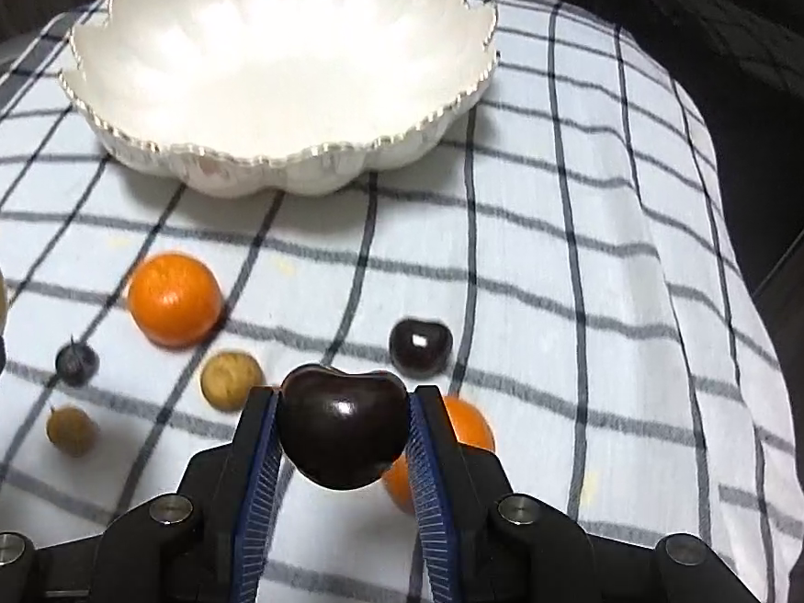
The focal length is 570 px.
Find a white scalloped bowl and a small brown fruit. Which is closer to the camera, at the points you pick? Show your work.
White scalloped bowl: pixel (152, 155), depth ≈ 27.4 cm
Small brown fruit: pixel (232, 378), depth ≈ 23.3 cm
Comparison: 23.3 < 27.4
Closer: small brown fruit
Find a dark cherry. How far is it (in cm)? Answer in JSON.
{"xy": [342, 426], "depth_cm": 11.0}
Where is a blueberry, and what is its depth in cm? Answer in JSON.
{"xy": [75, 362], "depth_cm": 24.6}
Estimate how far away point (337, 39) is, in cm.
42.7
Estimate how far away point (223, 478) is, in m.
0.09
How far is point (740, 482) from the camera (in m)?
0.19
